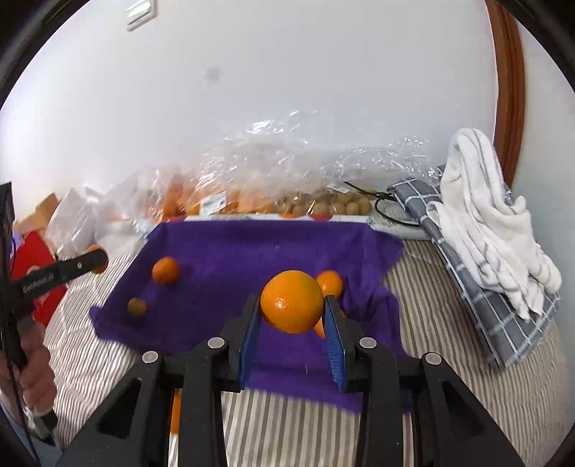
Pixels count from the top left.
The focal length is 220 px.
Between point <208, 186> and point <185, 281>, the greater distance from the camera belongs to point <208, 186>.
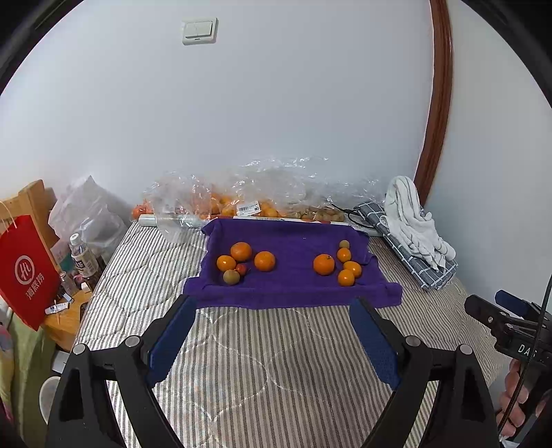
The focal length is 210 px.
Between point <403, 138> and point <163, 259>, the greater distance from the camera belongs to point <403, 138>.
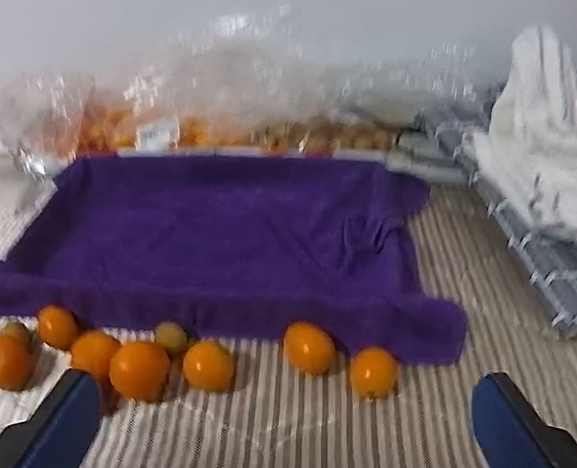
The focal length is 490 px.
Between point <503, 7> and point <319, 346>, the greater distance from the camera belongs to point <503, 7>.
